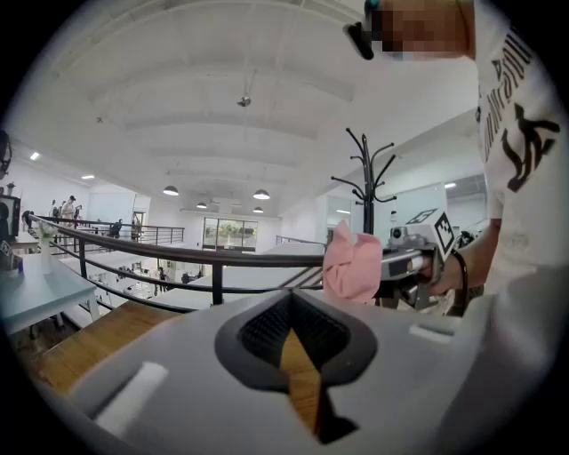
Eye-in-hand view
Query: Estimate the camera's range to the dark metal rail at <177, 256>.
Result: 2.1 feet
Query: Need depth of the spot at <361, 169> from the camera.
Result: 5.7 feet
Query: Estimate how far from the lens the spot at <166, 176> is.
Result: 13.1 feet
Query: How far off is the spot at <308, 177> from whoever took this picture?
Result: 11.4 feet
Query: Does the spot at <310, 233> fall at a range of less than 8.5 feet from the camera? Return a boolean.
Result: false
Query: What depth does the camera see the spot at <257, 272> at?
Result: 7.1 feet
Query: Which one is farther, camera-wise: the spot at <182, 203> or the spot at <265, 115>?
Result: the spot at <182, 203>
Query: So how far is the dark metal rail at <177, 256> from the spot at <265, 115>?
Result: 10.3 feet
